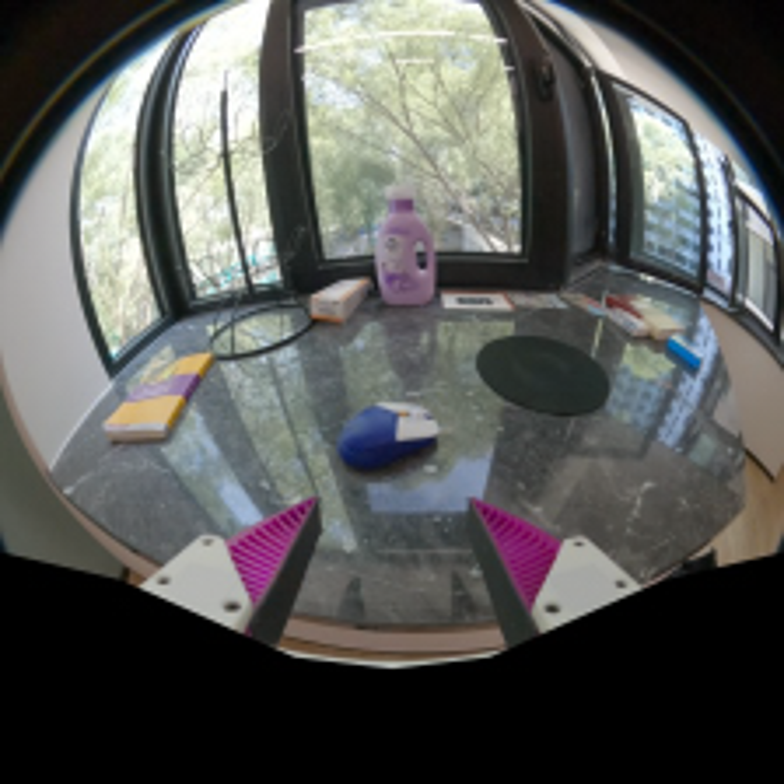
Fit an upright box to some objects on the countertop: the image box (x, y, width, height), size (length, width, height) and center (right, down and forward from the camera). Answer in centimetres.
blue computer mouse: [340, 402, 98, 67]; [10.1, 5.0, 4.0]; [-0.3, 4.7, 31.2] cm

